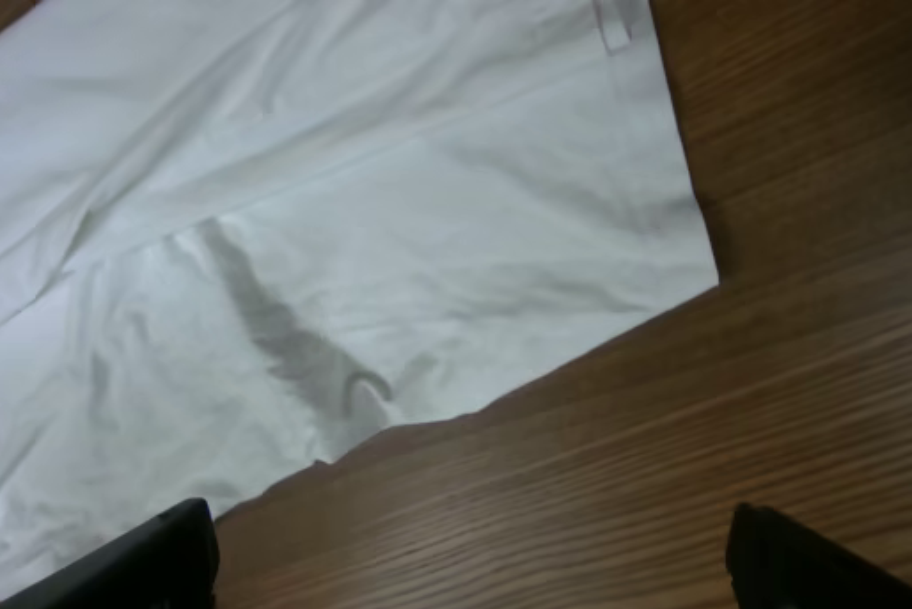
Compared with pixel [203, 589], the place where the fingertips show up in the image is higher.
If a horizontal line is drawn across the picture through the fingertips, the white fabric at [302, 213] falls above it.
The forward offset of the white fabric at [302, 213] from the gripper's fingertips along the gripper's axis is 0.225 m.
